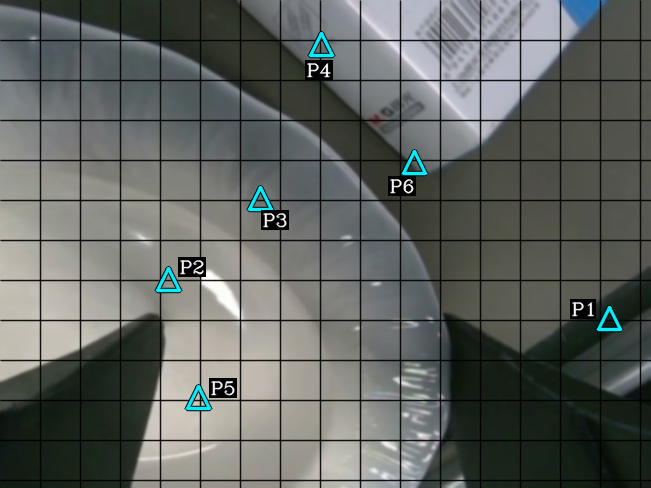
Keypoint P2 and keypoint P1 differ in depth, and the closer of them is keypoint P2.
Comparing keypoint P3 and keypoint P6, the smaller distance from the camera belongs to keypoint P3.
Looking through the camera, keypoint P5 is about 6.4 in away.
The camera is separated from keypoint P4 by 4.4 in.
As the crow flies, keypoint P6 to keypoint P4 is 1.6 in.
